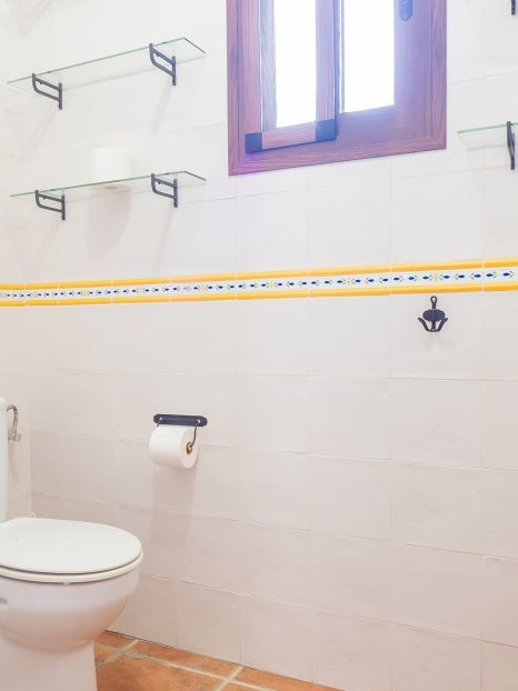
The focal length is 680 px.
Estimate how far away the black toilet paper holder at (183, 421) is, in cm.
193.2
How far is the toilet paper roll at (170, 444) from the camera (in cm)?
187.9
